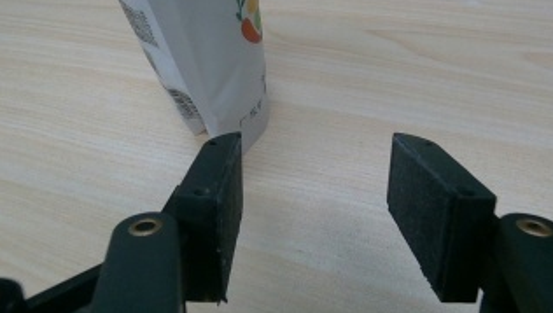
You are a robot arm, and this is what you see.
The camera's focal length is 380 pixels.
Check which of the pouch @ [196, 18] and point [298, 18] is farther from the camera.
point [298, 18]

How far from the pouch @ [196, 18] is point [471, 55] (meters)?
roughly 0.162 m

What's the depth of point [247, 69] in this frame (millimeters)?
roughly 152 mm

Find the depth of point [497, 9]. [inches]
roughly 9.0 in

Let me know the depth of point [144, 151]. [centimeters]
roughly 19.2 cm

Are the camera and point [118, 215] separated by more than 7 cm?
yes

